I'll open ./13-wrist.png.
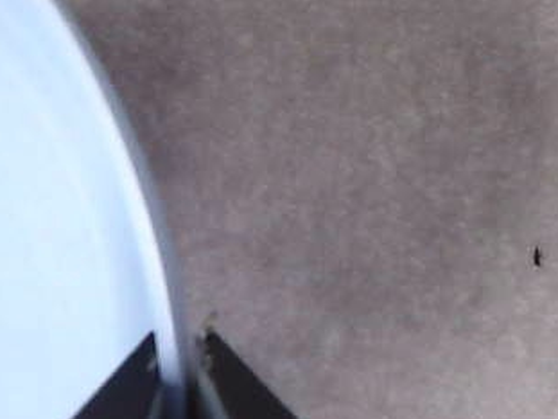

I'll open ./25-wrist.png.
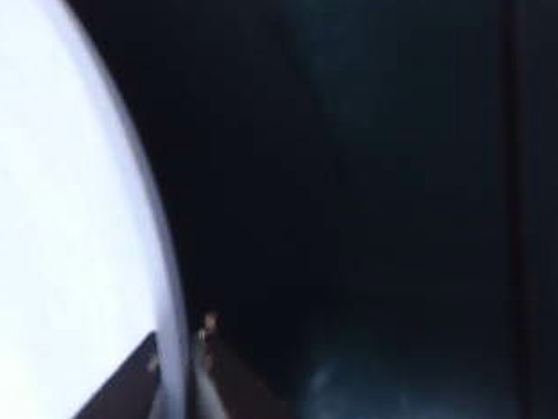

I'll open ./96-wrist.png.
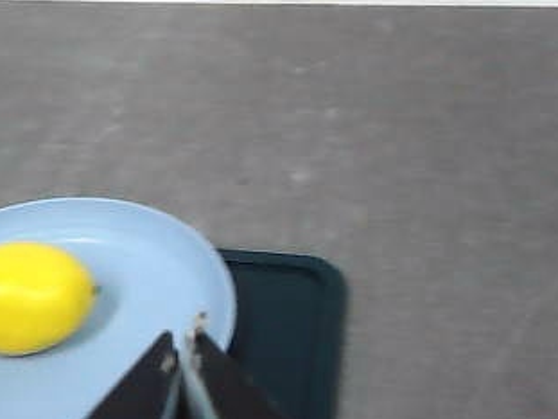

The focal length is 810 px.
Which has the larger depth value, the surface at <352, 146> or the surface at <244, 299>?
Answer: The surface at <352, 146>
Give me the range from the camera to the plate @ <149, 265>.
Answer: 463 millimetres
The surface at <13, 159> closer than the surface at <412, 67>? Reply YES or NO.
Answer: YES
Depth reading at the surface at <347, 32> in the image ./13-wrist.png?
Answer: 292 millimetres
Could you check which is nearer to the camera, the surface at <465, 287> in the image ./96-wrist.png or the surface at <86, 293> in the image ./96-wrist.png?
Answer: The surface at <86, 293> in the image ./96-wrist.png
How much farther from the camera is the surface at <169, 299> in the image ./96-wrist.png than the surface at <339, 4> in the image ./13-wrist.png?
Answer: 149 millimetres
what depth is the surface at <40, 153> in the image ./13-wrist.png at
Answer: 151 millimetres
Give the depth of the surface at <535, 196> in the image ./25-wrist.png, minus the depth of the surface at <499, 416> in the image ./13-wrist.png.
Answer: -127 millimetres
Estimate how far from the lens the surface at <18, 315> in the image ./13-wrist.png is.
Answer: 163 millimetres
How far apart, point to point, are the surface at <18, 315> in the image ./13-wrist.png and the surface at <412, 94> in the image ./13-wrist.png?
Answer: 166 millimetres
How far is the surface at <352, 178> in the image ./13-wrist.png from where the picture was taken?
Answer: 283 millimetres
